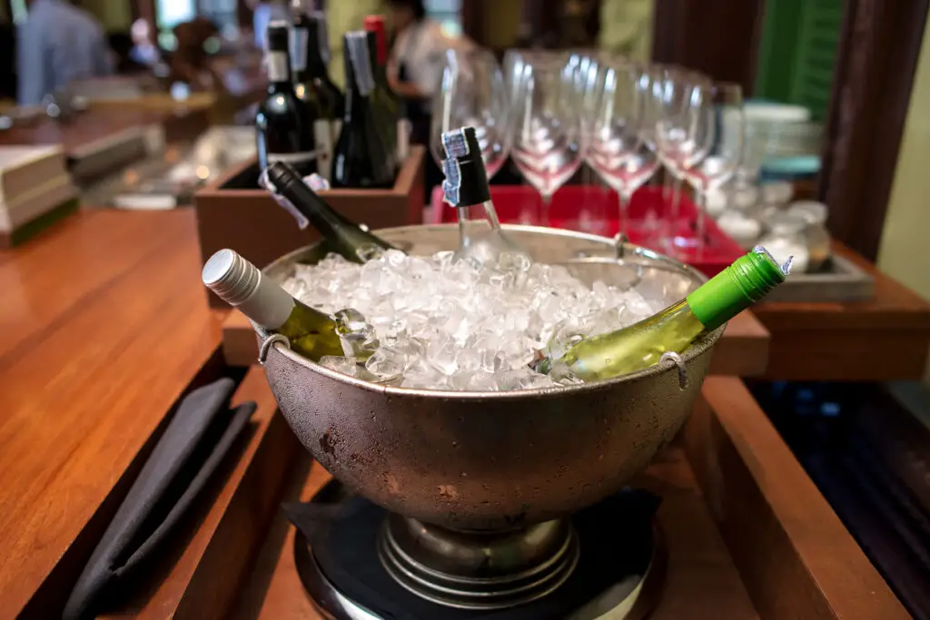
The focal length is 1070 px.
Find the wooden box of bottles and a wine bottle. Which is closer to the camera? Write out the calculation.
Wooden box of bottles: at (279, 230), depth ≈ 120.8 cm
Wine bottle: at (671, 322), depth ≈ 87.0 cm
Compare the depths: 87.0 < 120.8
Answer: wine bottle
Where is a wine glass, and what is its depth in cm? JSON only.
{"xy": [681, 128], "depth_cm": 135.4}
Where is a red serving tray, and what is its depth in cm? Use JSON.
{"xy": [607, 219], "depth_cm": 154.5}
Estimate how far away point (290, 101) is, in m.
1.270
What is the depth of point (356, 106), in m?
1.316
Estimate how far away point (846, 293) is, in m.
1.347
